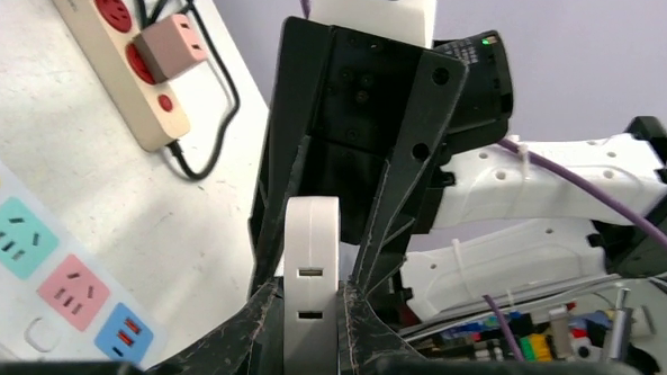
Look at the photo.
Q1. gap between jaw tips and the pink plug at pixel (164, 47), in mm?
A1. ~303 millimeters

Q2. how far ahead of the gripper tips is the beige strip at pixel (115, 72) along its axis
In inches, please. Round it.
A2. ~10 inches

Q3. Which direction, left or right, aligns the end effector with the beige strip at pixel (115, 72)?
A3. Left

